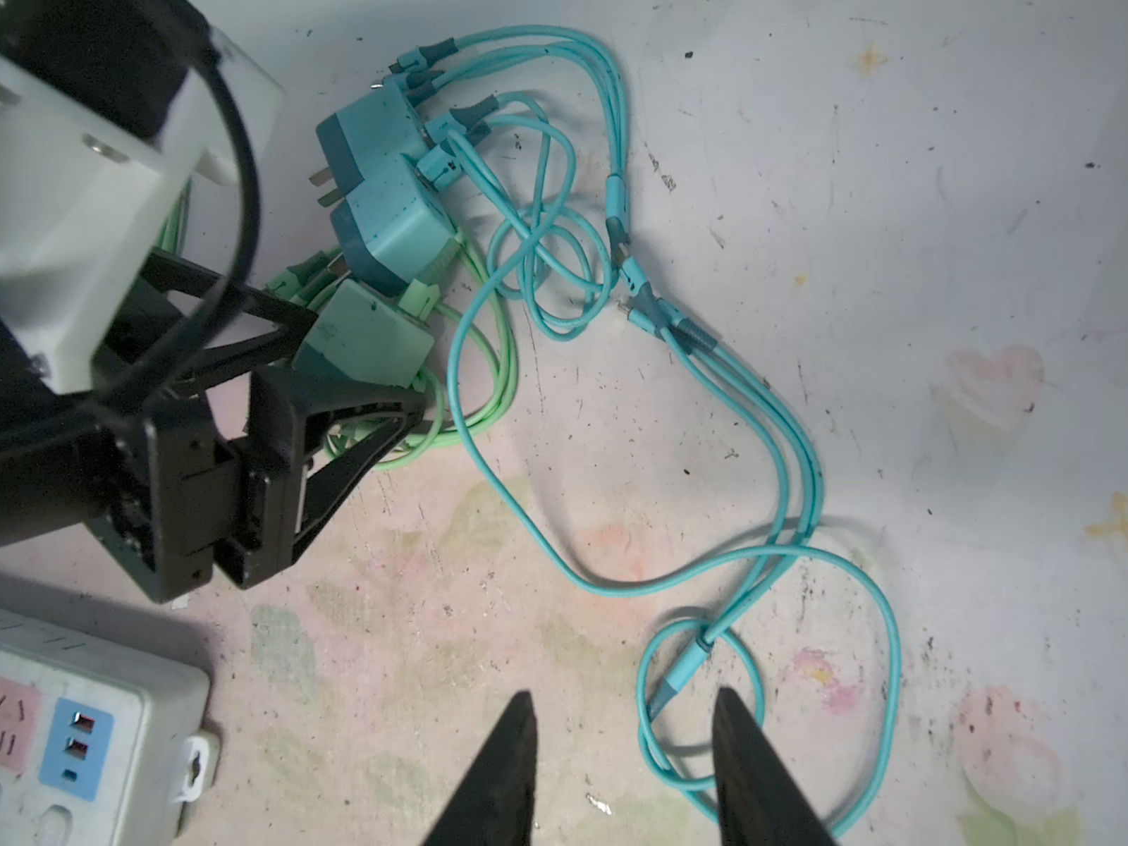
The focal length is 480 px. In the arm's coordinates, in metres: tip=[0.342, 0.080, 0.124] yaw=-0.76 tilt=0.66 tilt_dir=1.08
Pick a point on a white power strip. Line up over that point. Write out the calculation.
White power strip: at (72, 750)
Going straight down, the gripper lands at: (665, 614)
Gap right in the picture: about -0.262 m
Gap up in the picture: about -0.056 m
Picture right, in the arm's axes = (cos(yaw), sin(yaw)) = (cos(-0.76), sin(-0.76)) = (0.725, -0.689)
Picture up, in the arm's axes = (-sin(yaw), cos(yaw)) = (0.689, 0.725)
Move = gap right * picture right + gap up * picture up = -0.262 * (0.725, -0.689) + (-0.056) * (0.689, 0.725) = (-0.229, 0.140) m
Target = tip + move = (0.342, 0.080) + (-0.229, 0.140) = (0.113, 0.220) m
Distance to move = sqrt((-0.229)^2 + 0.140^2) = 0.268 m
Lined up before the move (within 0.02 m)? 0.268 >= 0.02, so no
